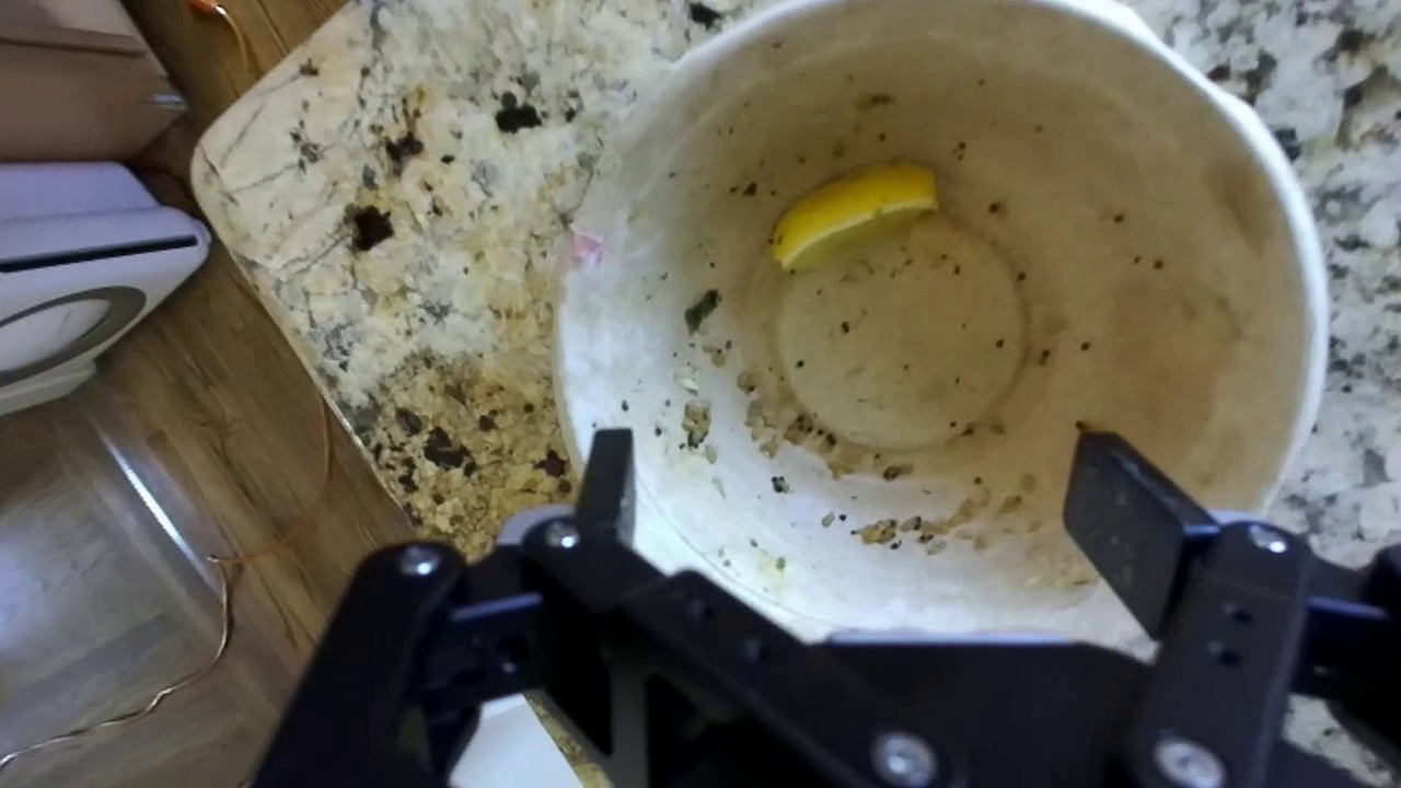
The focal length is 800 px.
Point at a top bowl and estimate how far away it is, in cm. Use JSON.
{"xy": [656, 361], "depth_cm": 27.3}
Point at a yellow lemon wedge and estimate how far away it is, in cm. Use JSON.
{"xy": [853, 215], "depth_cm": 25.2}
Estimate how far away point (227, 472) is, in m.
1.64
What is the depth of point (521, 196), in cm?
30.2
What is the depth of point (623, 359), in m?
0.26
